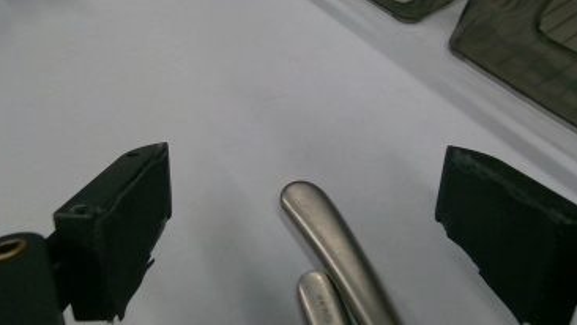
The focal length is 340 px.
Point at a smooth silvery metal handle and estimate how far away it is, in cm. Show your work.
Position in the image: (308, 205)
Endpoints: (324, 266), (357, 245)
Apparent size = √((357 − 324)² + (266 − 245)²) = 39 px
Real size ≈ 1.5 cm
Distance from the camera = focal length × real size ÷ apparent size = 340 × 1.5 ÷ 39 = 13.1 cm
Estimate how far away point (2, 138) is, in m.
0.166
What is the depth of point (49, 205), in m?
0.143
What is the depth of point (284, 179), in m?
0.147
